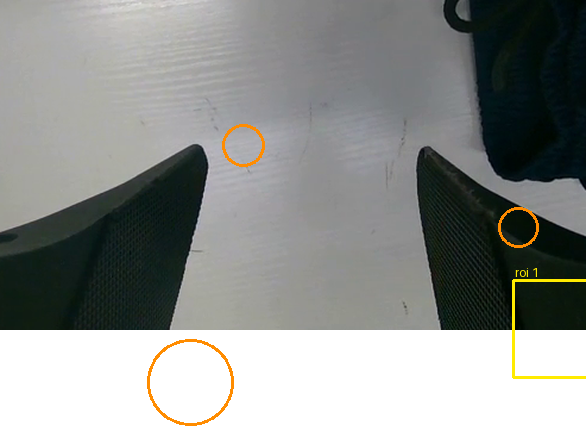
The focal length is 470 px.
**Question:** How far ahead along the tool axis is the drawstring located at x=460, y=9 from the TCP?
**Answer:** 4.3 in

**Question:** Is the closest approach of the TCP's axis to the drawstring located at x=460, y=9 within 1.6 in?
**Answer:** nope

